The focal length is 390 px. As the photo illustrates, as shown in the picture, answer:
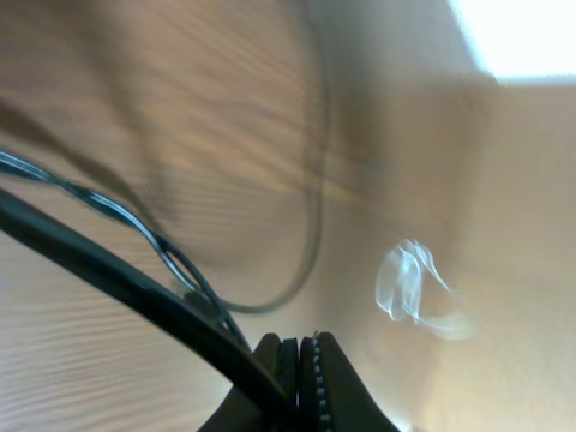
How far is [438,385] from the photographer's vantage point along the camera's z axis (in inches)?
33.41

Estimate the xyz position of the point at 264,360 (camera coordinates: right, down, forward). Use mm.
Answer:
(-5, 28, 76)

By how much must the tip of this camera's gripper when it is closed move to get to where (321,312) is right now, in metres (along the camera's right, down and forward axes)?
(0.033, 0.069, 0.318)

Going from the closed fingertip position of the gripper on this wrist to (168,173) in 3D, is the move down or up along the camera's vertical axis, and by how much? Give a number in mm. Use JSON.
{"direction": "up", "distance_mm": 59}

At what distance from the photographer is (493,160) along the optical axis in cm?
84.8

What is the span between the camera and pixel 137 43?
0.204m

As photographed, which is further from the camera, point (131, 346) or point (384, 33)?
point (384, 33)

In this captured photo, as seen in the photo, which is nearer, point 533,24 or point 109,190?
point 109,190

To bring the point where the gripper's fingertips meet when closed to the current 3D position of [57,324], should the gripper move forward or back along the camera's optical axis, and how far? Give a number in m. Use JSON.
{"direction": "forward", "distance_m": 0.099}

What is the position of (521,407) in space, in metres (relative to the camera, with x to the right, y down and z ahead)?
(0.469, 0.385, 0.761)

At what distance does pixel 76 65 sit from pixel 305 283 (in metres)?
0.266

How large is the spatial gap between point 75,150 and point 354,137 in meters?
0.287

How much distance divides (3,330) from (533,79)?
3.236ft

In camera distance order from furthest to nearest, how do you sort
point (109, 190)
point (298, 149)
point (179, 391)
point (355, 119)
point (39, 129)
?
point (355, 119)
point (298, 149)
point (179, 391)
point (109, 190)
point (39, 129)

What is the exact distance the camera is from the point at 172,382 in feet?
0.859

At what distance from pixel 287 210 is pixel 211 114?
11.4 cm

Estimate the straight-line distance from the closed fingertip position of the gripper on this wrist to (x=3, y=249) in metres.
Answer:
0.147

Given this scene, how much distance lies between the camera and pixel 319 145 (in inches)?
14.16

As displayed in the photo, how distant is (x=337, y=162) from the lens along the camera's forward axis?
15.41 inches

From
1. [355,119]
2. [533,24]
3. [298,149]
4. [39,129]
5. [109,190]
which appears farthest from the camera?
[533,24]

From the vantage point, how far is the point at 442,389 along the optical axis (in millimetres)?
843

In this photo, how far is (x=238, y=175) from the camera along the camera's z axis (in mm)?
281

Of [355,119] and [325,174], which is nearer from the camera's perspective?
[325,174]

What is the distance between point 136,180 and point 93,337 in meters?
0.088

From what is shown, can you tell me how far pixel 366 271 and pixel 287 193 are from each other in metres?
0.212

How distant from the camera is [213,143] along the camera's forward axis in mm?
256

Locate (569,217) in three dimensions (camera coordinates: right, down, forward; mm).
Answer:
(560, 3, 752)
